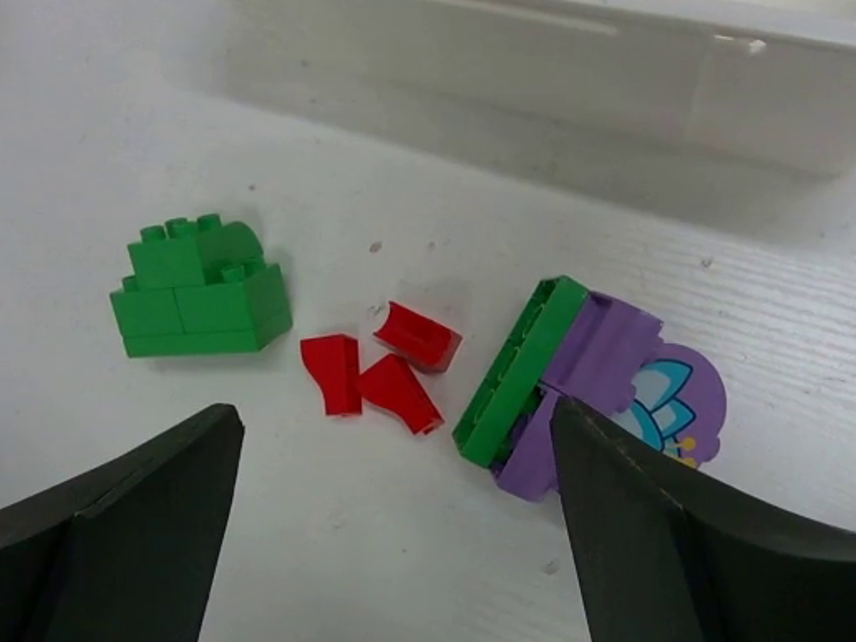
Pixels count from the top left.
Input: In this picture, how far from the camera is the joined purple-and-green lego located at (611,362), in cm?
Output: Around 18.5 centimeters.
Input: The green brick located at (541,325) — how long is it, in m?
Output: Around 0.061 meters.
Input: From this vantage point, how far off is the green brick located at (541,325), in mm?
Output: Around 198 millimeters.
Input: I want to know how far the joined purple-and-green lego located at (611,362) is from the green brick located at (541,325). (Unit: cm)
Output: Around 2.4 centimeters.
